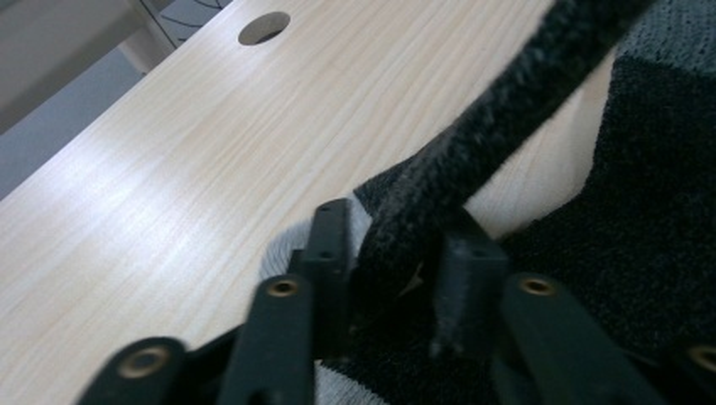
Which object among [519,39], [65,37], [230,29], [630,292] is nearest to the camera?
[630,292]

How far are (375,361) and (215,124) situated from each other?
0.697 ft

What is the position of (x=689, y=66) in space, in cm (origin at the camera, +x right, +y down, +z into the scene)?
(14.7, -6.0, 16.1)

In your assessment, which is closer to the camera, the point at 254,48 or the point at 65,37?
the point at 254,48

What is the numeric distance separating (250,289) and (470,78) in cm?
17.1

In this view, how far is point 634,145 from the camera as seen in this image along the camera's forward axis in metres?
0.150

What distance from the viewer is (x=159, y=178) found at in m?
0.248

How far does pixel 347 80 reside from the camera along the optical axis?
0.817 ft

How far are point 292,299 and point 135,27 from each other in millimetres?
1716

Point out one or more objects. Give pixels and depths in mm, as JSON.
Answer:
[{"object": "cuff", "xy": [471, 159], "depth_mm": 74}]

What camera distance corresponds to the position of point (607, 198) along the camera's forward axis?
0.142 metres

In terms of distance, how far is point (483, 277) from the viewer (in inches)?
3.00

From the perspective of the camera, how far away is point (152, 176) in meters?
0.251

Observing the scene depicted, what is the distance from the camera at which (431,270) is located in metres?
0.094

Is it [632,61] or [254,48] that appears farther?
[254,48]

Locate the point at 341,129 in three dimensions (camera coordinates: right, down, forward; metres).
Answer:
(-0.010, -0.045, 0.224)

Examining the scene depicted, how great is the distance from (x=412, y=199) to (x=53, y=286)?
0.244 meters

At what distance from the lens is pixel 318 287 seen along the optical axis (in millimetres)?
79
